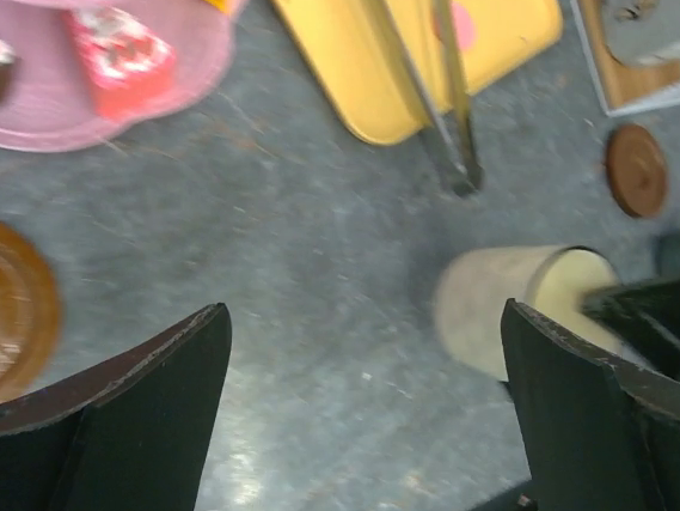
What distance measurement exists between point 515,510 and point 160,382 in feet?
1.390

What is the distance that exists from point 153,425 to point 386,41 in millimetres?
388

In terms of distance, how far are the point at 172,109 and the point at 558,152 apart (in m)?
0.381

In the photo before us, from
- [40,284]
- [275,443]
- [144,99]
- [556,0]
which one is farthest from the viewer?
[556,0]

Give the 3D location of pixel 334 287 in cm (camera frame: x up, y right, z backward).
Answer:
(-2.3, -0.4, -37.2)

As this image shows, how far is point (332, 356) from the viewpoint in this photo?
36.6 centimetres

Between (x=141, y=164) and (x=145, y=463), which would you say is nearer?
(x=145, y=463)

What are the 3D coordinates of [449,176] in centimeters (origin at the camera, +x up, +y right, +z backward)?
(6.7, 9.4, -43.5)

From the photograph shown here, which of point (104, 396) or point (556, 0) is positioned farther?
point (556, 0)

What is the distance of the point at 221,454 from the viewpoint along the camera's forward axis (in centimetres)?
32.2

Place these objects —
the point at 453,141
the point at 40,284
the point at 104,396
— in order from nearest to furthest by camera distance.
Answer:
1. the point at 104,396
2. the point at 40,284
3. the point at 453,141

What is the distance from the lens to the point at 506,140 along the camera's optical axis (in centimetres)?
47.6

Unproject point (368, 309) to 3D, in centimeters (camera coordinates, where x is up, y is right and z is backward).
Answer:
(-4.0, 2.2, -38.4)

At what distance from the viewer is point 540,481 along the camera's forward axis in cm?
11.4

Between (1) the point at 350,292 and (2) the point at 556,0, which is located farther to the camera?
(2) the point at 556,0

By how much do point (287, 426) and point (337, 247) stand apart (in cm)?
12.8

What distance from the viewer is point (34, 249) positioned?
281mm

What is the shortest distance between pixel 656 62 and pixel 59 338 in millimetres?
632

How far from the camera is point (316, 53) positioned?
0.384 meters

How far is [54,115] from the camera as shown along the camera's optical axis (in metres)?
0.290

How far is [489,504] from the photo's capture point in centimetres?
41.6

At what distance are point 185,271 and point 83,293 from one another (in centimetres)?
5.7

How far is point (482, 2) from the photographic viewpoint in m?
0.479
